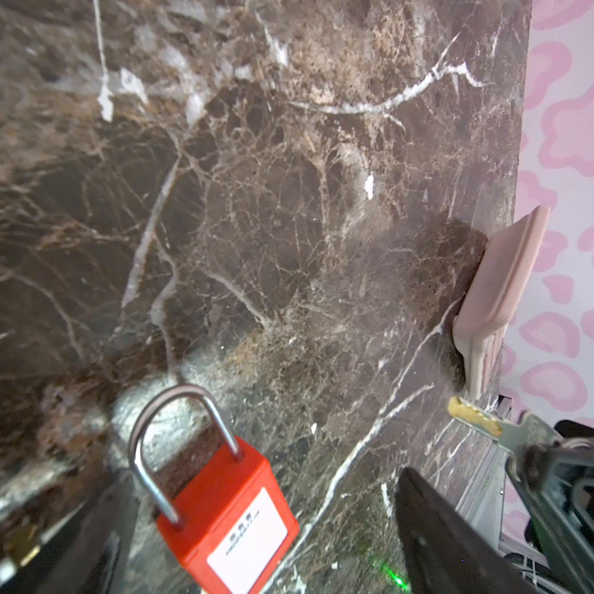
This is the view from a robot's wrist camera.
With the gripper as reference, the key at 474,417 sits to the right.
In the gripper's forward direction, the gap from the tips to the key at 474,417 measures 0.03 m.
